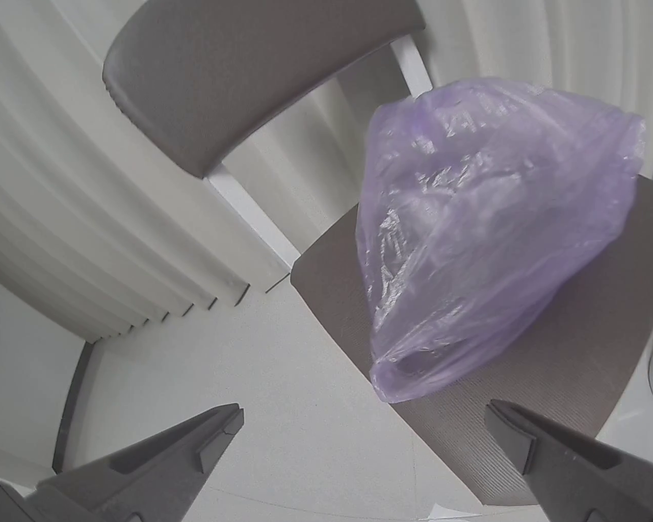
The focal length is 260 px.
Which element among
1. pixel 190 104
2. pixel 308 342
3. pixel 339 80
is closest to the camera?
pixel 190 104

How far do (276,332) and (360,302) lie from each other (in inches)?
27.50

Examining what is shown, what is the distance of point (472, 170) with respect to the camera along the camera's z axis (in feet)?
0.597

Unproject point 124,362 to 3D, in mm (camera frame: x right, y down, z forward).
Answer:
(-1258, 592, 1342)

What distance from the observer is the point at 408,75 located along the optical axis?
36.9 centimetres

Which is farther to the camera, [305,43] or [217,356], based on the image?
[217,356]

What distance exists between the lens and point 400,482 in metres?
0.456

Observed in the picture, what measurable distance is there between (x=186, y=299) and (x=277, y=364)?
670 mm

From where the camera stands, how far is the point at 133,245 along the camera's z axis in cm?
87.9

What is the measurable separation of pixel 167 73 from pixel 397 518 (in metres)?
0.830

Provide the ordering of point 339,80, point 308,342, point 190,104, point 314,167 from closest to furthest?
point 190,104 < point 339,80 < point 314,167 < point 308,342

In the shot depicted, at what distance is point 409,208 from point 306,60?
0.721ft

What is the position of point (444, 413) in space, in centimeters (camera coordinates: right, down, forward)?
(8.4, 11.1, 16.0)

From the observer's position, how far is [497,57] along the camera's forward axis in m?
0.407

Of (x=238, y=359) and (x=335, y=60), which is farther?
(x=238, y=359)

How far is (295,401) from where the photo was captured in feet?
2.321

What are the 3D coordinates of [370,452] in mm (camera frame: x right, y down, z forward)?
(95, 457, 529)

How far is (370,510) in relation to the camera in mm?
442

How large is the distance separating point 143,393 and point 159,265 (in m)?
0.690

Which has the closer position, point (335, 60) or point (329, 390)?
point (335, 60)

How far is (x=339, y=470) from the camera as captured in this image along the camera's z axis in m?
0.532

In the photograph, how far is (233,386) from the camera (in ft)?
2.778

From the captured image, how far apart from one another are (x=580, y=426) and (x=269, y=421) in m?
0.780
